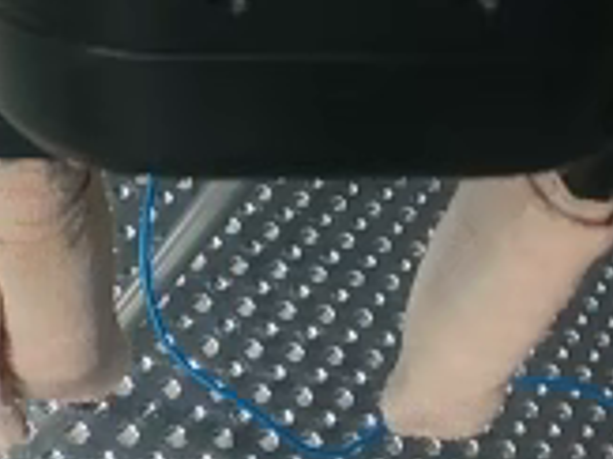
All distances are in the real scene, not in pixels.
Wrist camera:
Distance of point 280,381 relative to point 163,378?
5.3 cm
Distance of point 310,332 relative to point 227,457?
7.8 cm
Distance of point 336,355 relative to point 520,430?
9.6 cm
